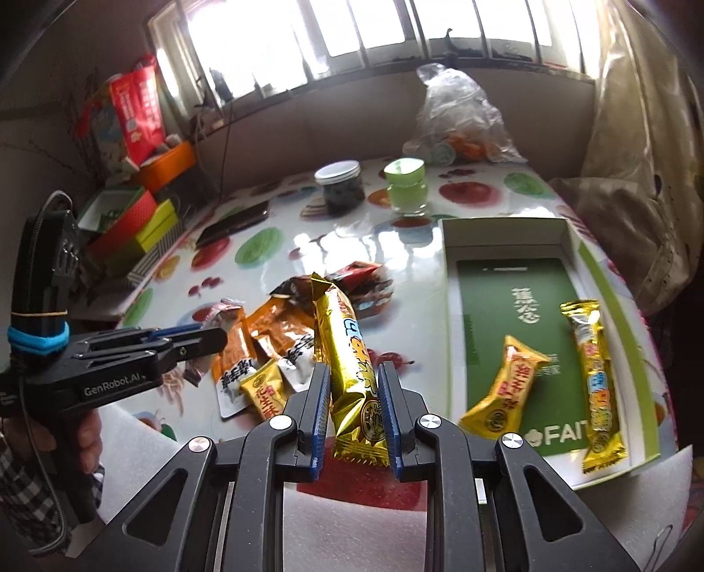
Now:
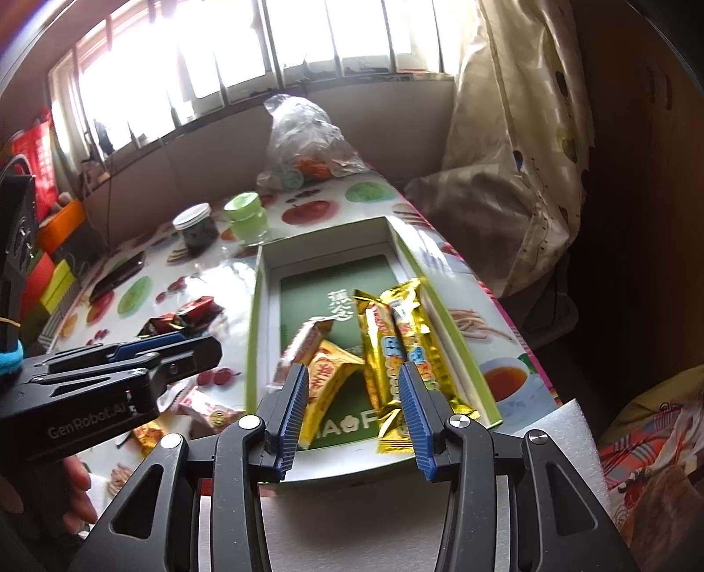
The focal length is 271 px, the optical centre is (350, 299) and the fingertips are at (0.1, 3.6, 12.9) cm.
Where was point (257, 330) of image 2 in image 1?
[448, 314]
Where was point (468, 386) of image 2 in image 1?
[633, 418]
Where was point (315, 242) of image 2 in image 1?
[493, 229]
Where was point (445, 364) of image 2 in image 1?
[616, 395]
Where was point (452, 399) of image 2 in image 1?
[616, 433]
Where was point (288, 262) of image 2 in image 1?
[463, 244]
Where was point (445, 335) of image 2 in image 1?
[622, 364]
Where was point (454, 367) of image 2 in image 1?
[623, 400]
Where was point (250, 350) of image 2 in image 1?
[447, 334]
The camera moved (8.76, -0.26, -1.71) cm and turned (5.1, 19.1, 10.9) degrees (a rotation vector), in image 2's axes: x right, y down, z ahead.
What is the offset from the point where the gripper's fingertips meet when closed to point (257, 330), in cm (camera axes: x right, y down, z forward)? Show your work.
Match in image 1: (448, 314)
Lens distortion: too large to triangulate
Estimated depth ~ 21.7 cm
Right of the camera ~ -7.9 cm
Down from the camera ~ 2.6 cm
Offset = (right, down, depth) - fingertips = (-7.9, 2.6, 21.7) - (0.1, 3.6, 12.9) = (-8.0, -1.0, 8.8) cm
If I closed now, would that point be between the fingertips? no
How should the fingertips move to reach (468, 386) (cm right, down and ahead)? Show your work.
Match in image 1: (633, 418)
Lens distortion: too large to triangulate
Estimated depth ~ 16.3 cm
Right of the camera ~ 7.9 cm
Down from the camera ~ 5.8 cm
Offset = (right, down, depth) - fingertips = (7.9, 5.8, 16.3) - (0.1, 3.6, 12.9) = (7.8, 2.2, 3.4) cm
If I closed now, would that point be between the fingertips? no
